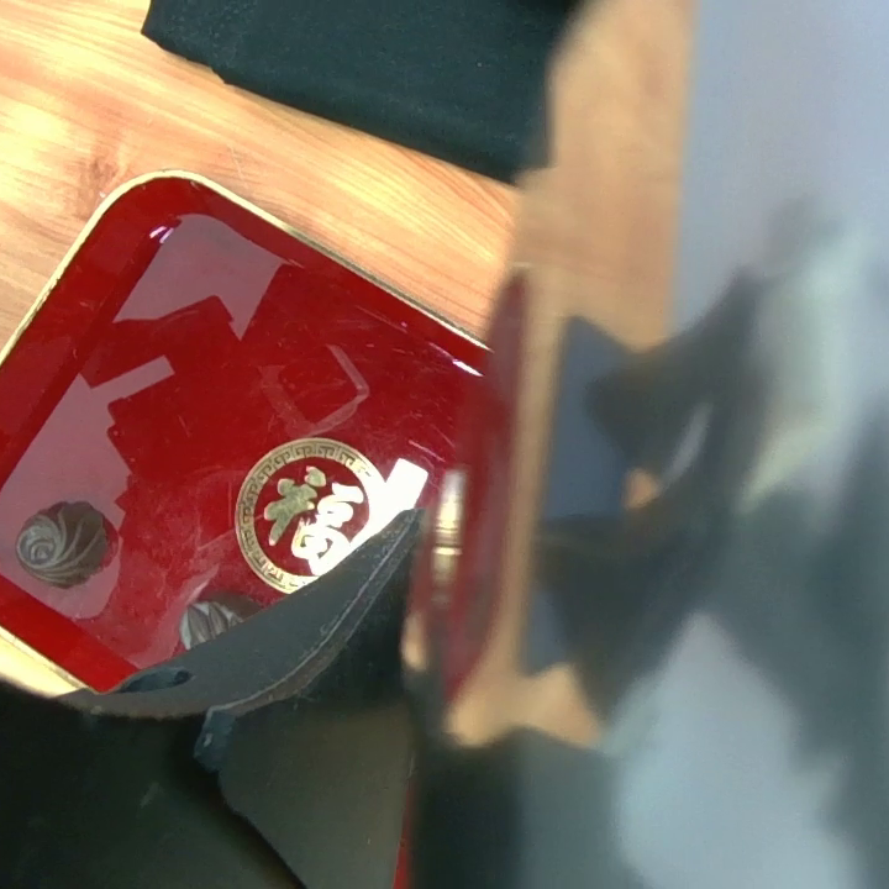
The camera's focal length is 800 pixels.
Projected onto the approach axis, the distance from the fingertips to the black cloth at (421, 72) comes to 0.21 m.
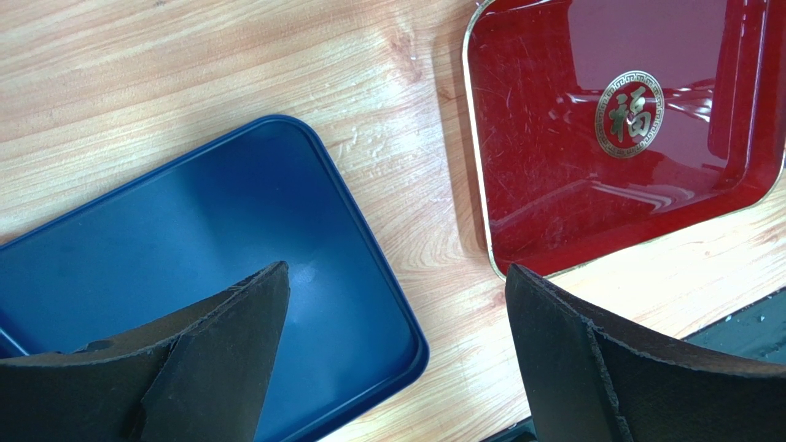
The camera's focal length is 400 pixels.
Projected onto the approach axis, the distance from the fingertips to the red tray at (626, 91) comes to 0.15 m.
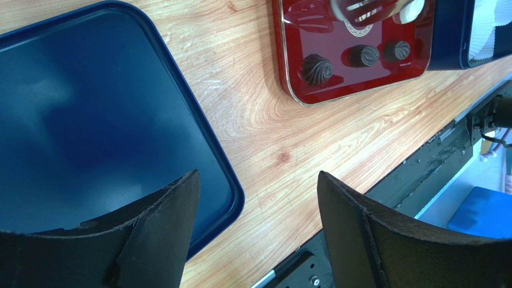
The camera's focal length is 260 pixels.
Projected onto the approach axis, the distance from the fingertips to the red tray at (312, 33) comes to 0.16 m.
